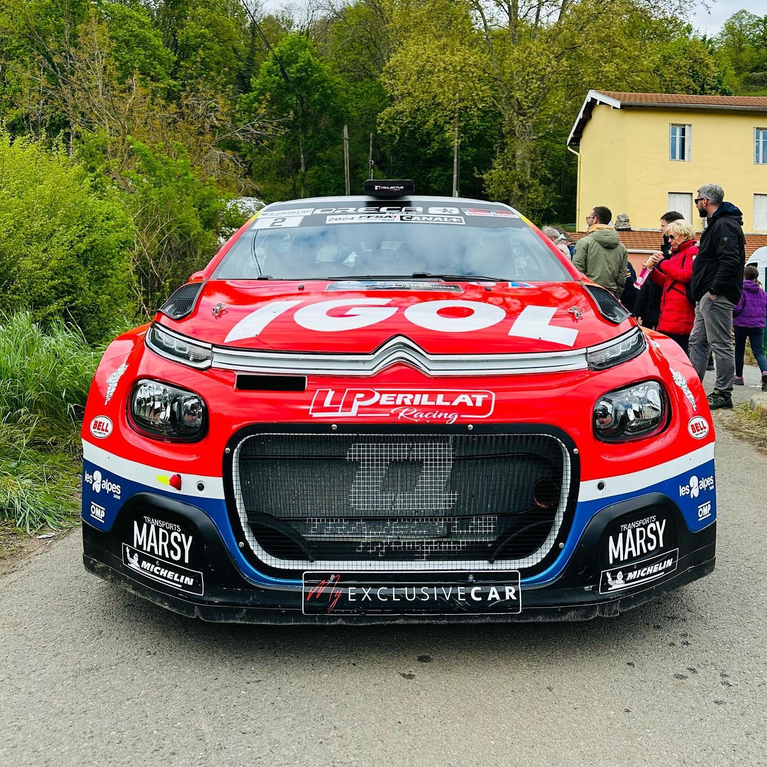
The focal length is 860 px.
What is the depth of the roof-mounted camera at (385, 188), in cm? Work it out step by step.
Edges: (363, 189), (414, 189)
Actual size ≈ 29.9 cm
Apparent size = 414 - 363 = 51 px
Depth = focal length * actual size / apparent size = 860 * 29.9 / 51 = 504.2 cm
